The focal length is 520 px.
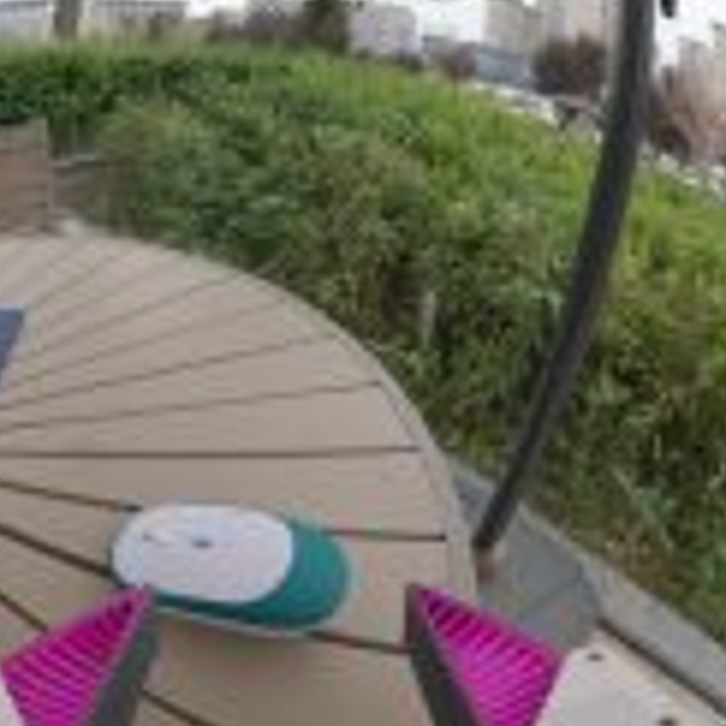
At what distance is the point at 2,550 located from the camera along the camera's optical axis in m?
0.19

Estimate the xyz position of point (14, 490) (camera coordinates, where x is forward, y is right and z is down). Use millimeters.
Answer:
(227, -184, 67)

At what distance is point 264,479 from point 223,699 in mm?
130

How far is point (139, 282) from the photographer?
46.2 cm

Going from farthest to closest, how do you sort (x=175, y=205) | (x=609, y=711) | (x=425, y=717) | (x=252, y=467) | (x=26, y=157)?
1. (x=175, y=205)
2. (x=26, y=157)
3. (x=252, y=467)
4. (x=425, y=717)
5. (x=609, y=711)

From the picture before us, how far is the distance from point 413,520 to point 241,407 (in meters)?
0.13

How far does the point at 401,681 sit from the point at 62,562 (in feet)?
0.53

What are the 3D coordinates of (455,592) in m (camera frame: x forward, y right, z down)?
(0.232, 0.047, 0.109)

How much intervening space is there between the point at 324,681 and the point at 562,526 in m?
1.29

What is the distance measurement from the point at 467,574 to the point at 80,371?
284 mm

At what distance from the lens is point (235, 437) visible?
302mm

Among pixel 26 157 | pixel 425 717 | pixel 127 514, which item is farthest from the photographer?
pixel 26 157

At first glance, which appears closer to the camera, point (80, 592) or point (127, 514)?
point (80, 592)

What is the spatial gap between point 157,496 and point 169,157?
2355 mm

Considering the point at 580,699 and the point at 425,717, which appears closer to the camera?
the point at 580,699

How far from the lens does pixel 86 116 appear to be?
9.337 feet

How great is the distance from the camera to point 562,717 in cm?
7.8

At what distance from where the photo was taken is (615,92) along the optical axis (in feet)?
1.64

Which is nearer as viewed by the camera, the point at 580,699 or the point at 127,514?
the point at 580,699

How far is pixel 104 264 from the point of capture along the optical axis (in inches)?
19.20

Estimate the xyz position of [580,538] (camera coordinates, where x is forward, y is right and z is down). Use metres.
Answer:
(1.260, 0.599, 0.454)

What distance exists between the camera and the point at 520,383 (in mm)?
1407

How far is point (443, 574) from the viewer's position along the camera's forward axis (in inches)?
9.45
